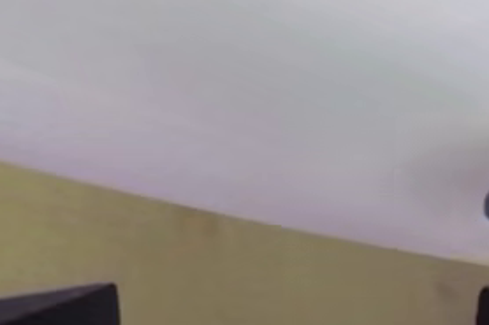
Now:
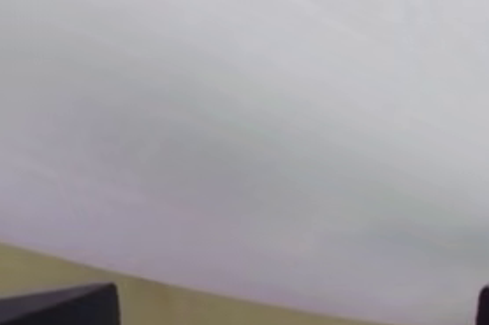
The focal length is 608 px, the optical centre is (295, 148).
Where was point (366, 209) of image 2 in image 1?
[432, 133]
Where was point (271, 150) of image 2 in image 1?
[330, 63]
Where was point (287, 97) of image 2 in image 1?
[348, 1]
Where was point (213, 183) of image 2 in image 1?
[265, 102]
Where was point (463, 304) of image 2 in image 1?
out of view
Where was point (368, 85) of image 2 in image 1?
out of view
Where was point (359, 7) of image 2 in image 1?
out of view
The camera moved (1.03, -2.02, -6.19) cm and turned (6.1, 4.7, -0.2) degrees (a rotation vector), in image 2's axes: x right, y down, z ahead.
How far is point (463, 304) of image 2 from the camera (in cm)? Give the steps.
In image 1: out of view, so can't triangulate
Depth by eye ≈ 104.2 cm
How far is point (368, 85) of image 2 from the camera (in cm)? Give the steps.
In image 1: out of view, so can't triangulate
Depth by eye ≈ 55.3 cm
